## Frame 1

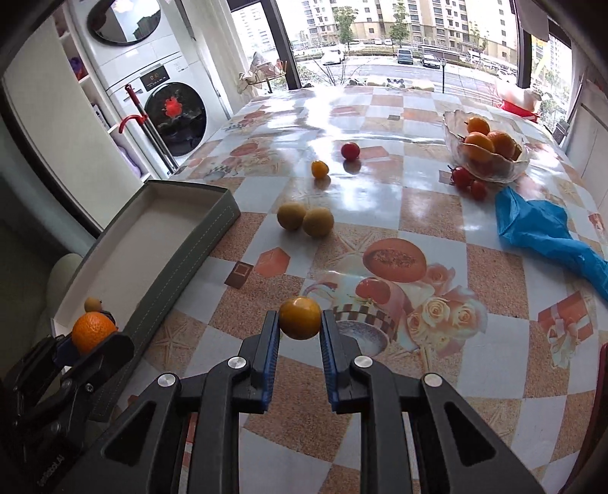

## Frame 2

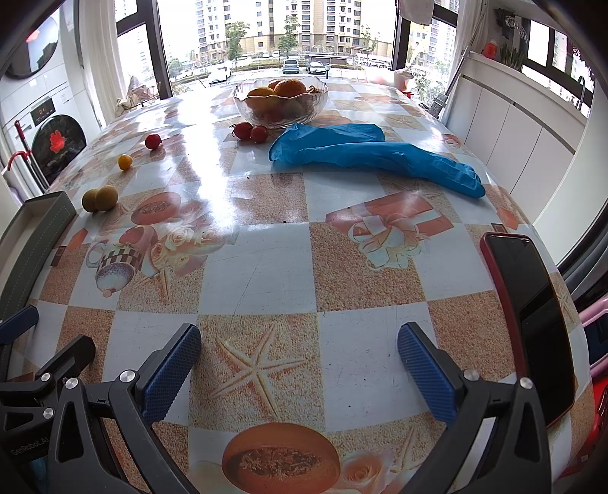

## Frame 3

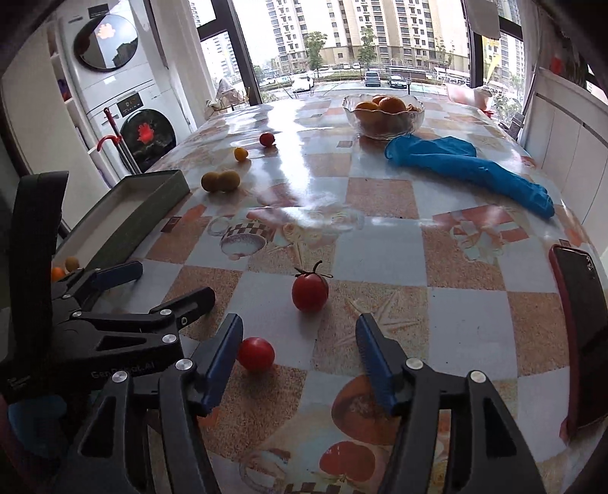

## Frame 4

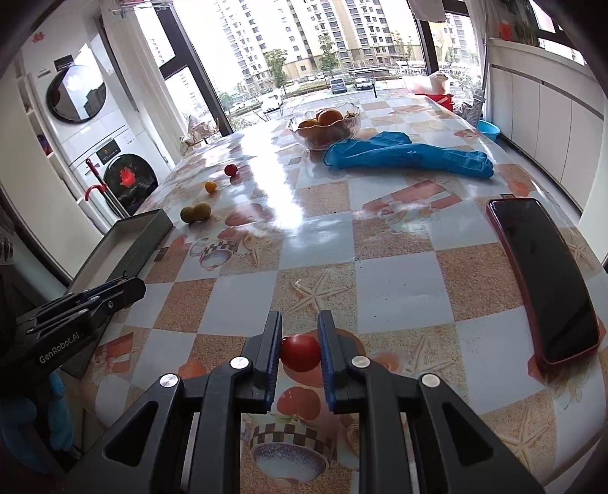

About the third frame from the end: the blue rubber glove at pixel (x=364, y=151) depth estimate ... 18.4 cm
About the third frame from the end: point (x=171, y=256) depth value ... 14.3 cm
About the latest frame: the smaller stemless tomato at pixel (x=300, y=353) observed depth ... 10.1 cm
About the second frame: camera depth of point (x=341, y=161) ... 19.1 cm
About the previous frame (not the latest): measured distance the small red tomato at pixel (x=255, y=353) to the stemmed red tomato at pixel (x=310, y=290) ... 4.6 cm
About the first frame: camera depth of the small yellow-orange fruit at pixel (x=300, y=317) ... 11.1 cm
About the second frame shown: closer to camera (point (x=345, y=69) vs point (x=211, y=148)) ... point (x=211, y=148)
